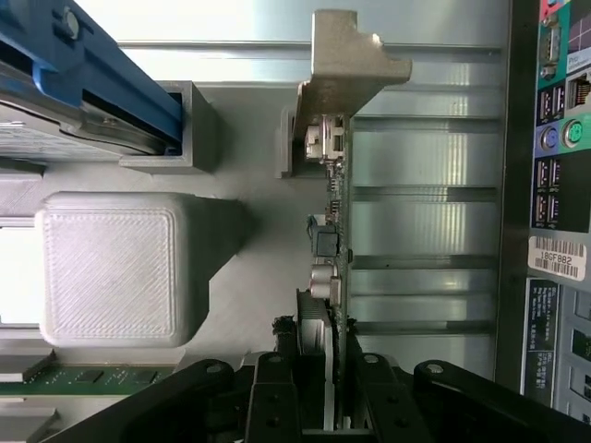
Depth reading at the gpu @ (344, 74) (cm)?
Around 8.2 cm
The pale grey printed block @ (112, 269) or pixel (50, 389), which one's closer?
The pale grey printed block @ (112, 269)
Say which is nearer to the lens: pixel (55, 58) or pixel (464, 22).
Pixel (55, 58)
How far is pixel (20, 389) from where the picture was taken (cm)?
Around 18.1 cm
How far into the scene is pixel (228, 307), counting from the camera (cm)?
Around 20.8 cm
